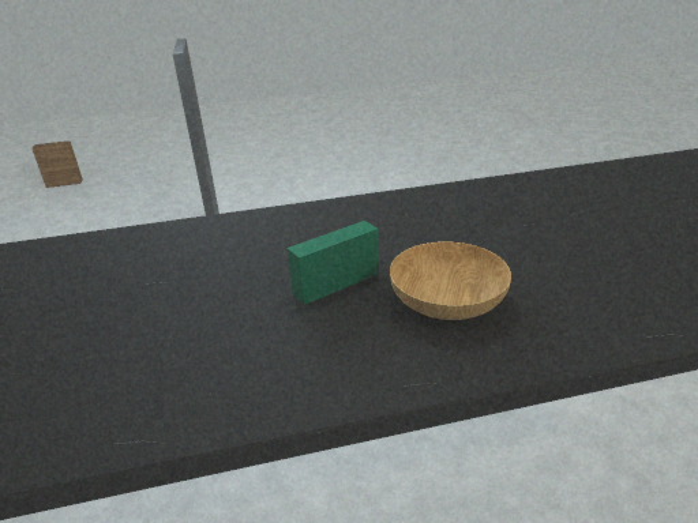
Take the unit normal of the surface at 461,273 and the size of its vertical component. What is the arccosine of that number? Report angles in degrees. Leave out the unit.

35

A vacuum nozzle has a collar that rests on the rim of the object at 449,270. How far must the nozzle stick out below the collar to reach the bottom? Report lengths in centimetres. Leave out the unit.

4.0

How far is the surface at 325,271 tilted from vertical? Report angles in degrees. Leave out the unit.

0

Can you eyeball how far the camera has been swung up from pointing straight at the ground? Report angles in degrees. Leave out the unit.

59

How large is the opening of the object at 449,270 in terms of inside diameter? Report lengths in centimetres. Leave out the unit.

13.9

